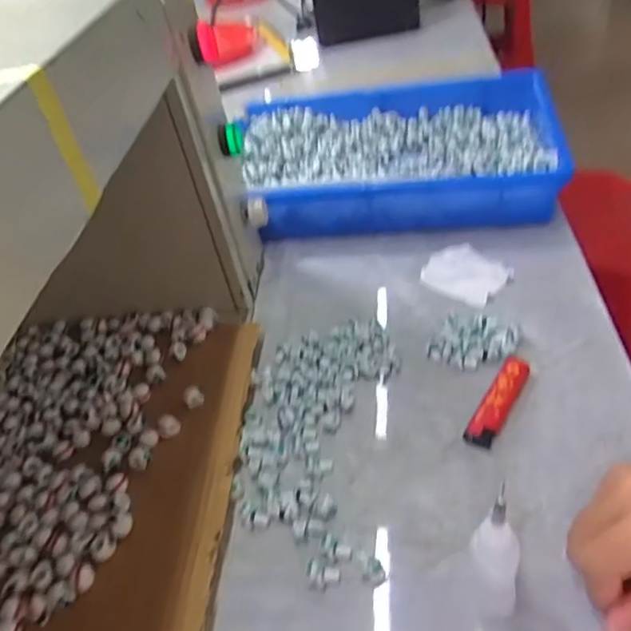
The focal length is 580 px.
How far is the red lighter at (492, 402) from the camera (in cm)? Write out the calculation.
Endpoints: (523, 359), (473, 444)
True size: about 6.9 cm
Size in the image = sqrt((523 - 473)^2 + (444 - 359)^2) = 99 px
Depth = focal length * true size / size in the image = 580 * 6.9 / 99 = 40.4 cm
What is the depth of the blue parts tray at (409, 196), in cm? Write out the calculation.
Endpoints: (254, 190), (571, 150)
True size: about 35.7 cm
Size in the image = sqrt((571 - 254)^2 + (190 - 150)^2) = 320 px
Depth = focal length * true size / size in the image = 580 * 35.7 / 320 = 64.7 cm
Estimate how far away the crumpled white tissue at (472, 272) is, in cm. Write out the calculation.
Endpoints: (431, 255), (498, 292)
True size: about 6.9 cm
Size in the image = sqrt((498 - 431)^2 + (292 - 255)^2) = 77 px
Depth = focal length * true size / size in the image = 580 * 6.9 / 77 = 52.0 cm
